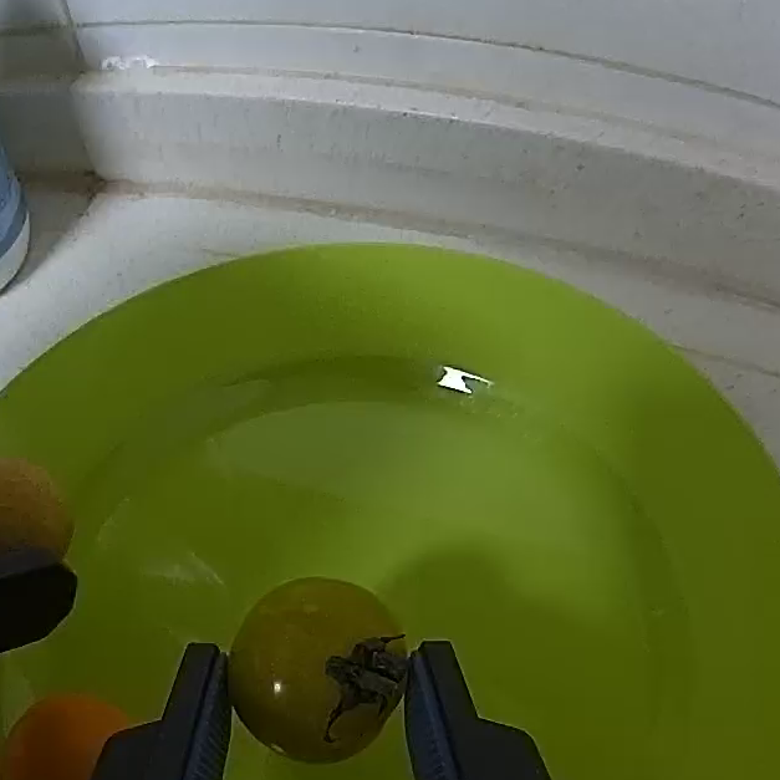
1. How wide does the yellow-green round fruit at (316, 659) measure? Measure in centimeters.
The estimated width of the yellow-green round fruit at (316, 659) is 2.7 centimeters.
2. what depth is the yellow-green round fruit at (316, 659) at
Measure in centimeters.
From the lens, the yellow-green round fruit at (316, 659) is about 11.2 centimeters away.
